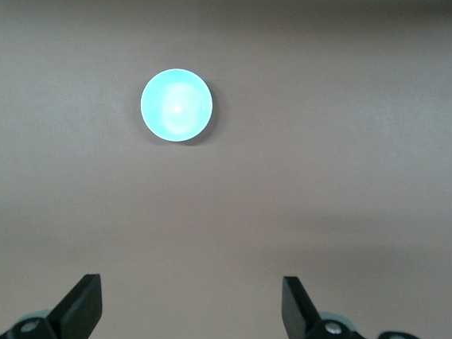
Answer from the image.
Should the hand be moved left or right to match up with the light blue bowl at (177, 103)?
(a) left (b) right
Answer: (a)
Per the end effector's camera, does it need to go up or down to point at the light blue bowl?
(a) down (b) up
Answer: (b)
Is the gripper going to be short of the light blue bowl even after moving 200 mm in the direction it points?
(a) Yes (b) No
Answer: (a)
